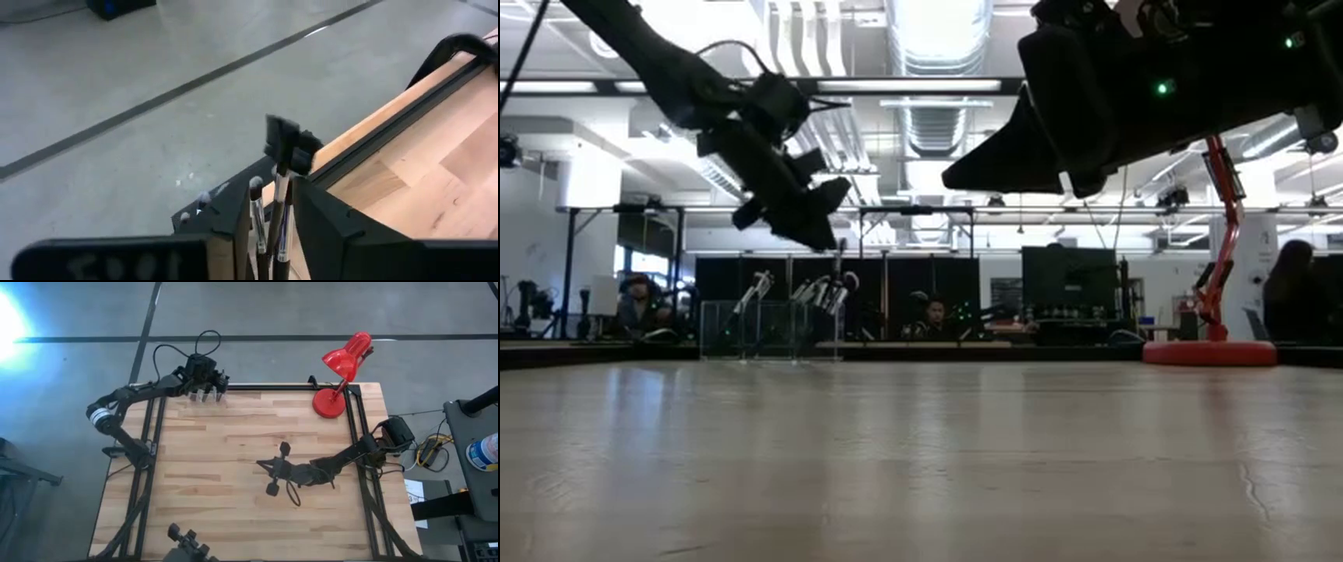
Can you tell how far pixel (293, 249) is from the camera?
About 0.8 ft from the camera.
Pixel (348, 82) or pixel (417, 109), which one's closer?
Pixel (417, 109) is nearer the lens.
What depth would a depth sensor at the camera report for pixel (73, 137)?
Estimated at 4.4 ft.
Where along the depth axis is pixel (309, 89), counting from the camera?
Close to 5.1 ft.
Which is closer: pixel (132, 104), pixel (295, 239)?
Pixel (295, 239), by the look of it.
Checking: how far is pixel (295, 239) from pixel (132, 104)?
Looks like 4.8 ft.
